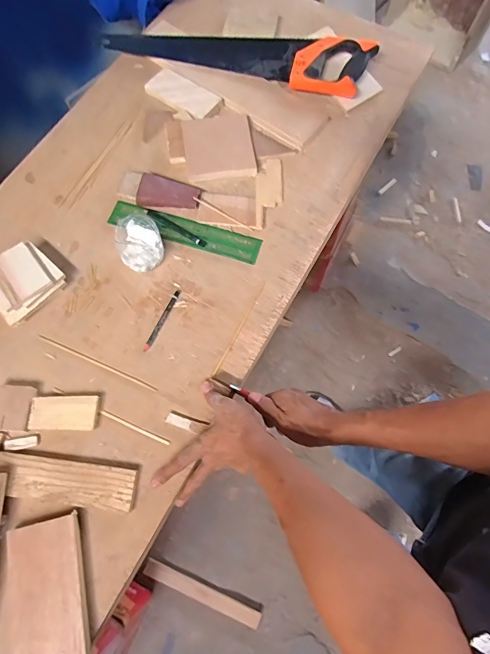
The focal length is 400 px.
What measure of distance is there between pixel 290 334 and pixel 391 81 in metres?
0.824

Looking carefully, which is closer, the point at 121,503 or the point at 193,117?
the point at 121,503

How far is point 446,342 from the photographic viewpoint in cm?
137.3

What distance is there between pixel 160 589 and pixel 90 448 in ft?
2.721

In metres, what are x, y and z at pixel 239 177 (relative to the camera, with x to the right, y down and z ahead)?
(-0.009, -0.253, 0.681)

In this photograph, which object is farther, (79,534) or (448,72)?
(448,72)

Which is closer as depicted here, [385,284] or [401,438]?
[401,438]

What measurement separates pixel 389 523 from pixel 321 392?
44.3 centimetres

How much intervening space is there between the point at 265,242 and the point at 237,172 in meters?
0.135

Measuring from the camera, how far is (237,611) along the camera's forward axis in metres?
1.129

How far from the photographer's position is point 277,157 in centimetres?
69.9

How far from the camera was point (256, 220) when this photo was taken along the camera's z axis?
658 mm

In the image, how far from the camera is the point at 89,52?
915 mm

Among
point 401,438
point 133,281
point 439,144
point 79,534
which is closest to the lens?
point 401,438

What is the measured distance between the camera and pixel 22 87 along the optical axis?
0.900m

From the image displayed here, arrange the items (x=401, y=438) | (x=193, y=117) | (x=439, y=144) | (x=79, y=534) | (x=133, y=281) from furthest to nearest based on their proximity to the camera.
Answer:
(x=439, y=144)
(x=193, y=117)
(x=133, y=281)
(x=79, y=534)
(x=401, y=438)

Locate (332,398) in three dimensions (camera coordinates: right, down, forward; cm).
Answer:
(29.9, 24.3, 137.0)

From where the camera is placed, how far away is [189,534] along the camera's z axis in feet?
3.942

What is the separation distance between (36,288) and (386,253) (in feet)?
4.005

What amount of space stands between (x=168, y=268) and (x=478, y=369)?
1.162m

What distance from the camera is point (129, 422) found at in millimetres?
558

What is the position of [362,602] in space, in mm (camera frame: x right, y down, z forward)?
(81, 189, 277)

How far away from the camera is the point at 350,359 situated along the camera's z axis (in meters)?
1.419
